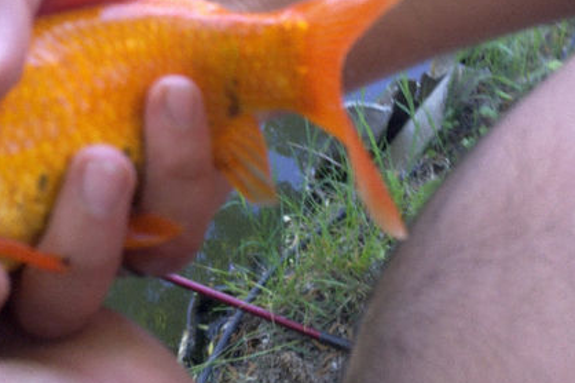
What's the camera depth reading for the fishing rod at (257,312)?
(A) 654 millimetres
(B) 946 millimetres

(A)

